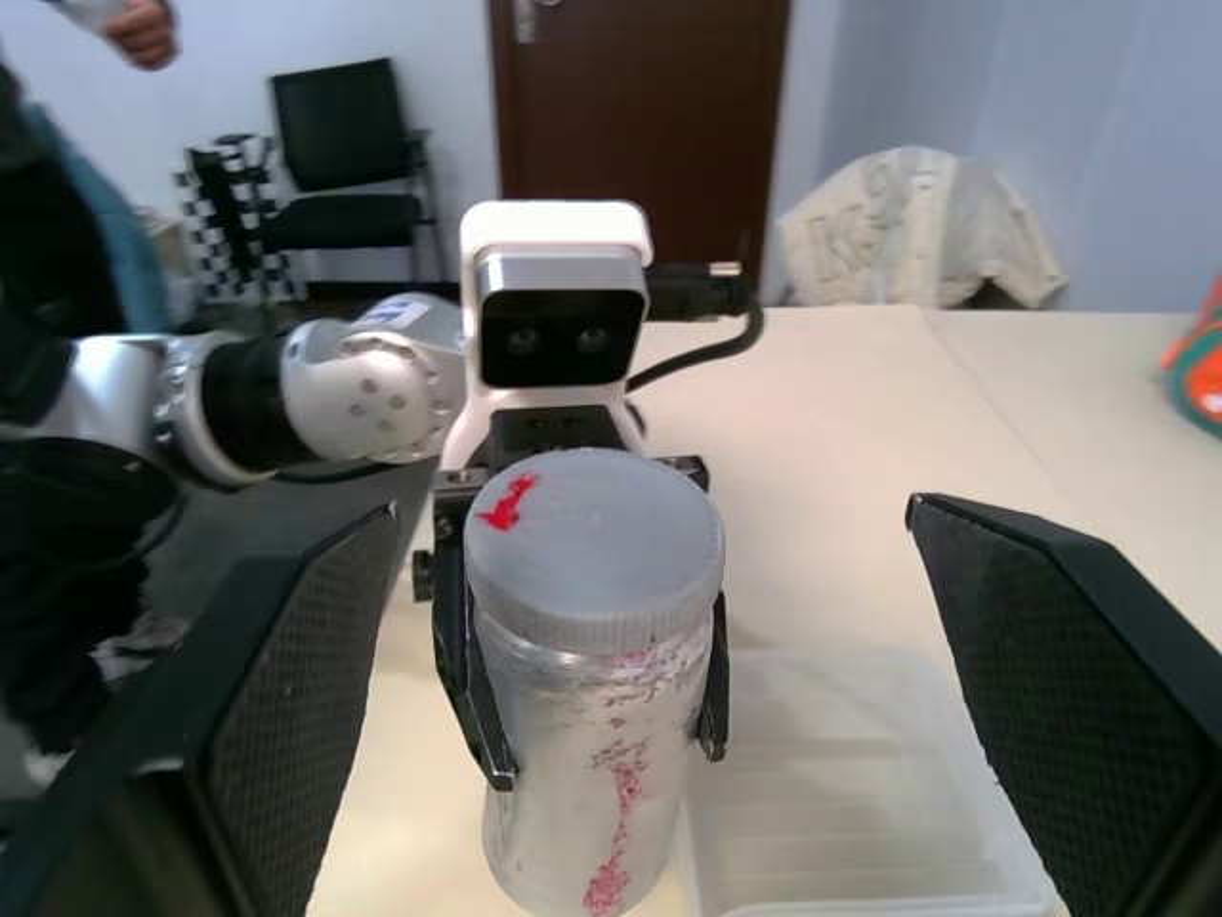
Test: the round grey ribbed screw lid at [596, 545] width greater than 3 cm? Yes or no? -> Yes.
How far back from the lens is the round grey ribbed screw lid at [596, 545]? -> About 12.9 cm.
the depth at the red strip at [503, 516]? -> Roughly 13.5 cm.
